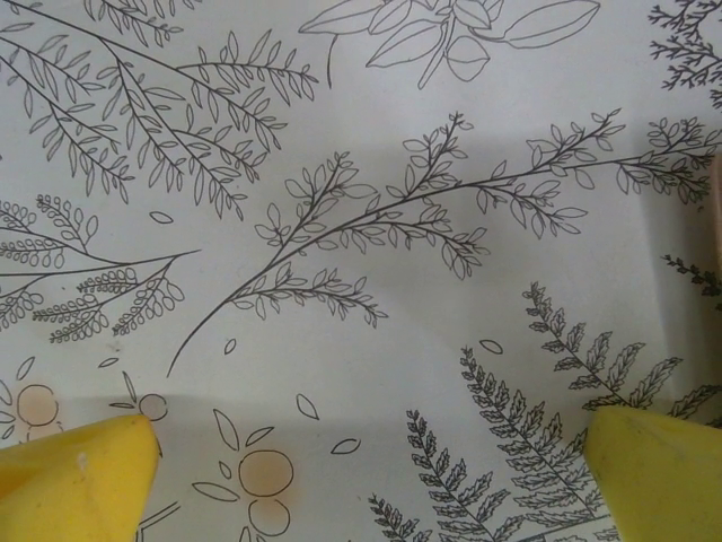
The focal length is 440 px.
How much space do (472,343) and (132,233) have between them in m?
0.082

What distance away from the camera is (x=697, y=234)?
0.298 ft

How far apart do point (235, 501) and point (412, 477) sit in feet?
0.135

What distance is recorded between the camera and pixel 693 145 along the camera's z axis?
0.091 metres

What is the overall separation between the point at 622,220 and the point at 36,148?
0.444ft

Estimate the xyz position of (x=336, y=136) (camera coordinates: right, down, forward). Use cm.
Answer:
(-0.6, -3.0, 9.8)

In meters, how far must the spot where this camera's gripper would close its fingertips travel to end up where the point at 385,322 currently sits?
0.024

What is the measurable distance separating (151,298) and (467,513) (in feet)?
0.282

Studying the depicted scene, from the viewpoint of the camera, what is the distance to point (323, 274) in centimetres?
9.8

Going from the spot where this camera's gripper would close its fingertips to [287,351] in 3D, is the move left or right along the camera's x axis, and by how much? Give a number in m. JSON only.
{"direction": "left", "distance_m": 0.019}

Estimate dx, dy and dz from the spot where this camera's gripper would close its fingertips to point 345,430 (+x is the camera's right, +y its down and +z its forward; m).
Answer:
(-0.006, 0.001, 0.004)

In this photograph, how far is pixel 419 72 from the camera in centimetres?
9.6

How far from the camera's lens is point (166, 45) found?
0.102m

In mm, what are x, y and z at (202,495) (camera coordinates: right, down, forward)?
(-38, 52, 101)

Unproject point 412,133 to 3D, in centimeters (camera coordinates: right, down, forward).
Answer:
(1.0, -3.0, 9.6)

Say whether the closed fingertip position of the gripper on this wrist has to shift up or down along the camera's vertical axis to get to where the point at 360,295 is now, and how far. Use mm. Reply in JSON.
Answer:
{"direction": "up", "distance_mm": 29}

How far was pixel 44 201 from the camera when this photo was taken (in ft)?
0.343

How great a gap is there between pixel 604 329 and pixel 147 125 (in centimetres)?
11.2

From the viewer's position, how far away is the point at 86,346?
0.340 feet

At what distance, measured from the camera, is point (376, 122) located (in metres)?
0.097

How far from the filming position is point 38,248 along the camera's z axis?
10.5cm

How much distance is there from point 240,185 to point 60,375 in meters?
0.063
